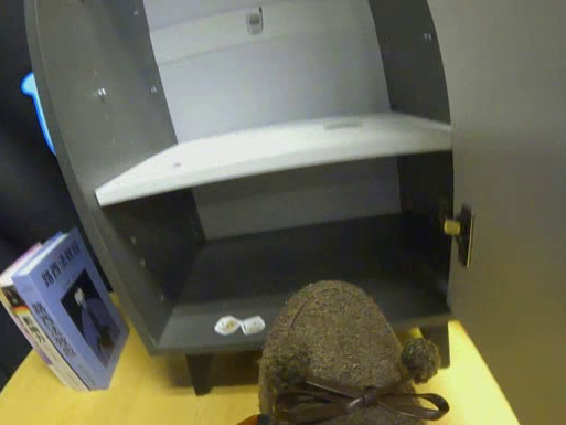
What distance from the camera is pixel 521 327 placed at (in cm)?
20.5

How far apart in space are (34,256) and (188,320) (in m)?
0.25

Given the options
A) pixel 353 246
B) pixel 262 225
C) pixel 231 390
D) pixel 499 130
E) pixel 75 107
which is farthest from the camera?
pixel 262 225

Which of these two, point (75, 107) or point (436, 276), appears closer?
point (75, 107)

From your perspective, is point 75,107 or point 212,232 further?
point 212,232

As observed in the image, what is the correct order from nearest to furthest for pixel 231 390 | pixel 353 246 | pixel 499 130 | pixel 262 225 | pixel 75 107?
pixel 499 130
pixel 75 107
pixel 231 390
pixel 353 246
pixel 262 225

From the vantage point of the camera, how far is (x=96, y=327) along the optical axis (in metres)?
0.48

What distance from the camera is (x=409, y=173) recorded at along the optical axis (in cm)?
49.0

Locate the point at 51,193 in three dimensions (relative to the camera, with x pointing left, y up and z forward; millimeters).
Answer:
(480, 65, 647)

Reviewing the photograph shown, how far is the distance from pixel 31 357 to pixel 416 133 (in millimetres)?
802

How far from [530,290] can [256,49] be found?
501 mm

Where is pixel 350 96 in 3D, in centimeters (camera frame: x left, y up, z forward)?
(-10.2, 20.9, 53.0)

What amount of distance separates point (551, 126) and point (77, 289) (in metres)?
0.58

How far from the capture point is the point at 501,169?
21.4cm

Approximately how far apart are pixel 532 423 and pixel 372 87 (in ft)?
1.74

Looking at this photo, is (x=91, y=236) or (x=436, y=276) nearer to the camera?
(x=91, y=236)

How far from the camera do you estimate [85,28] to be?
29.6cm

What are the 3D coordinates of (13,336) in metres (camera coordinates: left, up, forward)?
(0.683, -0.321, 0.674)

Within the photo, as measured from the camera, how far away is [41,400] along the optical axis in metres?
0.43

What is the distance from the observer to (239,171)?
0.29 m

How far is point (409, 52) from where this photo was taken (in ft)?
1.21

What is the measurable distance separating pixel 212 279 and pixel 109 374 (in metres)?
0.25

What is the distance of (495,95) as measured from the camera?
0.20 m
